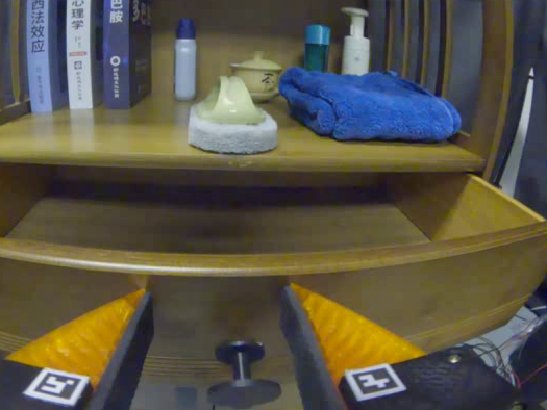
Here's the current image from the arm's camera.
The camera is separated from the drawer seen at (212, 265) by 13.5 cm.
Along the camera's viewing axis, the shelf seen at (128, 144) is 26.5 cm out.
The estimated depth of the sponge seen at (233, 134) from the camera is 24.9 cm.
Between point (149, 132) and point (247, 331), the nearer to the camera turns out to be point (247, 331).
